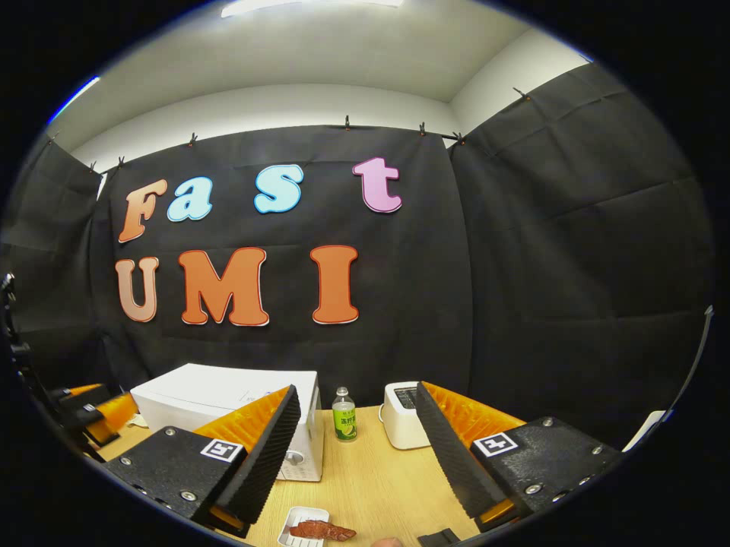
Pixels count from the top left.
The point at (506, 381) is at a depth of 27.8in.
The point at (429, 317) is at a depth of 34.3in.
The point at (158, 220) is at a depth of 28.3in.
